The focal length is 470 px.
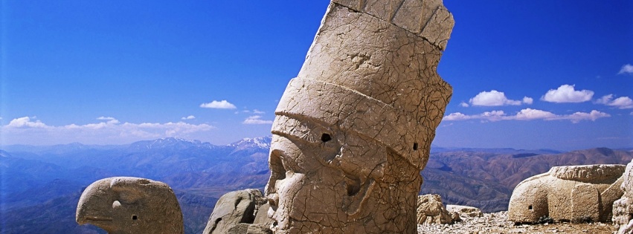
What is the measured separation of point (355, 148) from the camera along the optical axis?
4.17 meters

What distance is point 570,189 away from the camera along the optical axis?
8.27 meters

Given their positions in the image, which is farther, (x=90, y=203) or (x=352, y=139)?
(x=90, y=203)

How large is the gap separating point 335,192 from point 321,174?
0.20 m

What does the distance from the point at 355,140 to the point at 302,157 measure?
0.51 m

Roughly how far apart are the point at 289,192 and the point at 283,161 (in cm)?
31

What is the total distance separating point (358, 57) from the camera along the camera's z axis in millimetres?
4426

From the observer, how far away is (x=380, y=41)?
4461mm

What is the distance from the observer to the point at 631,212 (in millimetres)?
4723

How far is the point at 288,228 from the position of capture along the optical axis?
4301 mm

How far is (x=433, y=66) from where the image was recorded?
4.71 m

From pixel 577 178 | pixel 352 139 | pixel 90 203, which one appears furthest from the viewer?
pixel 577 178

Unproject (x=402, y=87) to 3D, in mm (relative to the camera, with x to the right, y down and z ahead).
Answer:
(812, -282, 4422)

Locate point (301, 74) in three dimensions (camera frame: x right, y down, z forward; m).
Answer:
(-0.15, -0.43, 4.68)

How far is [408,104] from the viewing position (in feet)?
14.6

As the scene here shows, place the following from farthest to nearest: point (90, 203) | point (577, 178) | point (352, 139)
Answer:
1. point (577, 178)
2. point (90, 203)
3. point (352, 139)

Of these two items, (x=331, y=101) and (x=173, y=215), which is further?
(x=173, y=215)

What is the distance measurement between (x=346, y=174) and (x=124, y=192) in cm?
299

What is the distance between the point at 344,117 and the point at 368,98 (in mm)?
290

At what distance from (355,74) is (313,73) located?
0.43 m

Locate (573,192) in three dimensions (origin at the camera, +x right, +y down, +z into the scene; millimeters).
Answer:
(4520, 1323, 8203)

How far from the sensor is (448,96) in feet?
16.1

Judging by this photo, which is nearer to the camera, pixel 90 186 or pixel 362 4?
pixel 362 4
